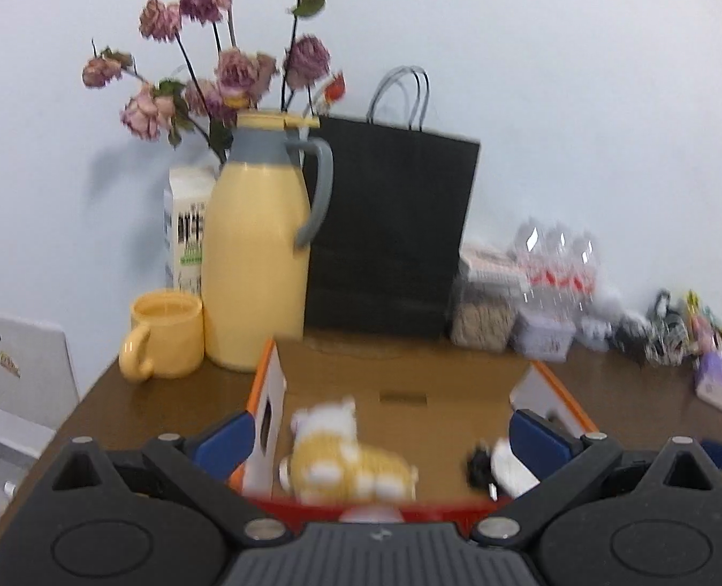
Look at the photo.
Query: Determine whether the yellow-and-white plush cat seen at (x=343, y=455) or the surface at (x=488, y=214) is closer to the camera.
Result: the yellow-and-white plush cat seen at (x=343, y=455)
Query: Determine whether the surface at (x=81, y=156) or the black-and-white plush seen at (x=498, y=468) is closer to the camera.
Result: the black-and-white plush seen at (x=498, y=468)
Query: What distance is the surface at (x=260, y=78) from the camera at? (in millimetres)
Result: Looks like 428 mm.
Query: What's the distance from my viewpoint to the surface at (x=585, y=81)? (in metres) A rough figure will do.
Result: 0.60 m.
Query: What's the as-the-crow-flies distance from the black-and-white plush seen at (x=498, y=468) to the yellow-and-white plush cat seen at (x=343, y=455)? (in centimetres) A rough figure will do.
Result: It's about 15 cm.
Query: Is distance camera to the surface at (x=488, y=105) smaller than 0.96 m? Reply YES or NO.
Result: YES
